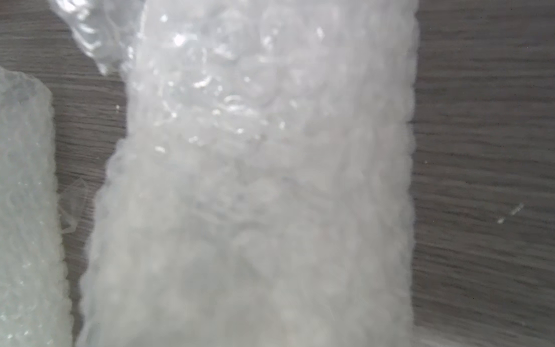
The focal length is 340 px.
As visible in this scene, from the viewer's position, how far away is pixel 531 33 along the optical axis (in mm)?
108

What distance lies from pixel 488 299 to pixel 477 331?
11 mm

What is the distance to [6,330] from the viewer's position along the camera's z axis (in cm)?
14.1

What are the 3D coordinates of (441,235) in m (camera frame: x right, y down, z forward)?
(0.057, 0.020, 0.119)

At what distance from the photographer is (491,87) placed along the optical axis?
0.11 meters

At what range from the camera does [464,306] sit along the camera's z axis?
11.7 cm

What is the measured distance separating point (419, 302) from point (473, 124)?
0.198 ft

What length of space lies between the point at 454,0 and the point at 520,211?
0.07 metres

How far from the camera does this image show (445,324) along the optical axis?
0.12m

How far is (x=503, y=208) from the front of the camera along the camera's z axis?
112 millimetres

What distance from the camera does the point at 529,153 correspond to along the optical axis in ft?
0.36

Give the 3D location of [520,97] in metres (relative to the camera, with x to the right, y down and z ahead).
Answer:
(0.077, -0.022, 0.110)

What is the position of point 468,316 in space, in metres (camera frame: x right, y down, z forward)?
(0.064, 0.045, 0.116)

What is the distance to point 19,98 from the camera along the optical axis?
0.16 m

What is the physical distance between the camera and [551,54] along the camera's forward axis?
0.350 feet

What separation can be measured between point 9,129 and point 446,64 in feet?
0.62

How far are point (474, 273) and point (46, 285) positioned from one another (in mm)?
187

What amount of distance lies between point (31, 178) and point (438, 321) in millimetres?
188
